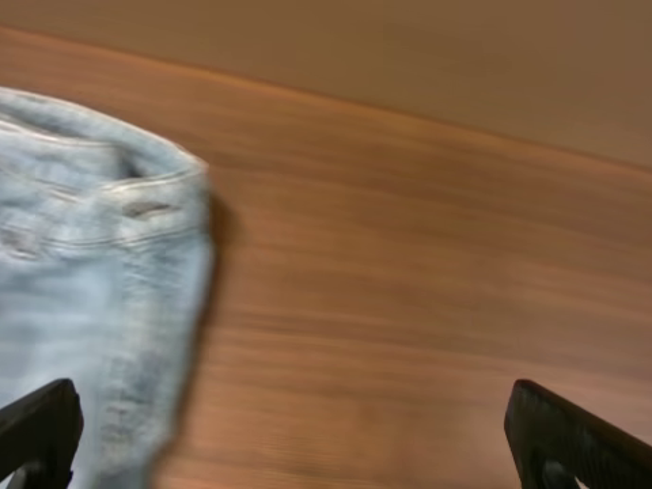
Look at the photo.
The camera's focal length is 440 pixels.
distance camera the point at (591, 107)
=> ~424 millimeters
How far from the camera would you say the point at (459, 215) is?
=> ~412 millimeters
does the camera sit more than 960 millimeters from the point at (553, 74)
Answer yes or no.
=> No
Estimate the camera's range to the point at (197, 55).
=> ~400 millimeters
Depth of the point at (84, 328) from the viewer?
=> ~272 millimeters
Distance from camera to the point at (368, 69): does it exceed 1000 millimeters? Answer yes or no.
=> No
